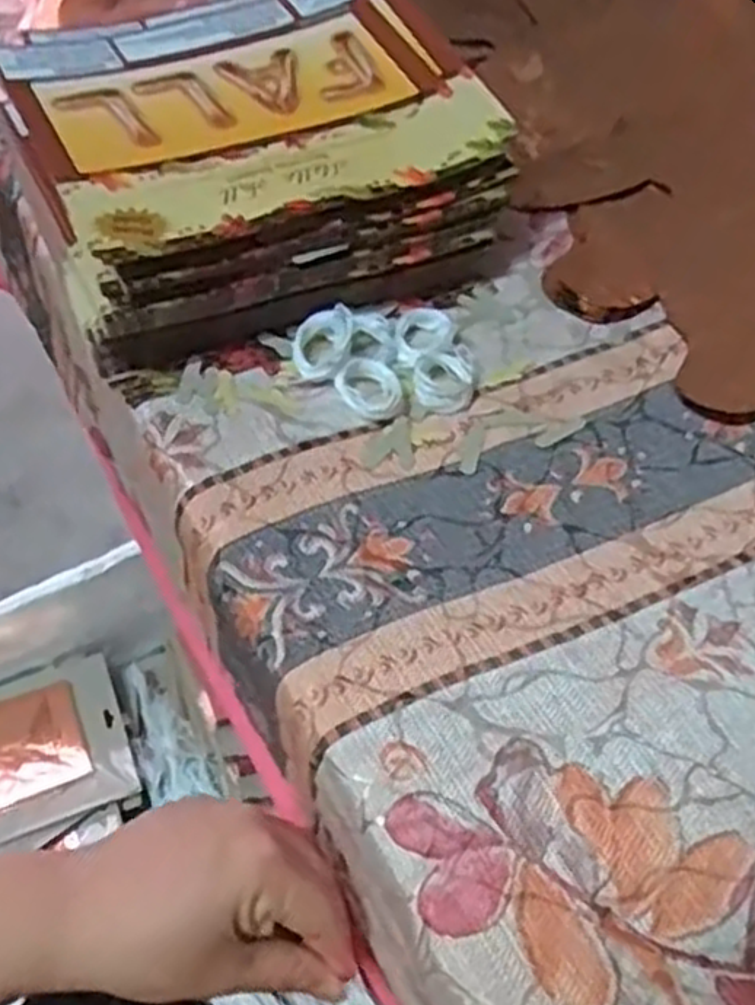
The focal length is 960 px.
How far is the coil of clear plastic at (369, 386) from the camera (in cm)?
43.9
